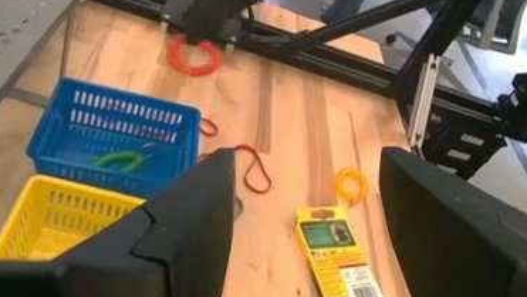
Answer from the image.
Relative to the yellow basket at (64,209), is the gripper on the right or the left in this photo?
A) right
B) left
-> A
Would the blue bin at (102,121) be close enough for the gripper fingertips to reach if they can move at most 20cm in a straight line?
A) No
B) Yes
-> A
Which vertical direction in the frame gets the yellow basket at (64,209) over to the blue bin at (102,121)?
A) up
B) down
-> A
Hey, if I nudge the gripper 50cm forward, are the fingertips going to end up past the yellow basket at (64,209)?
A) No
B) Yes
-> B
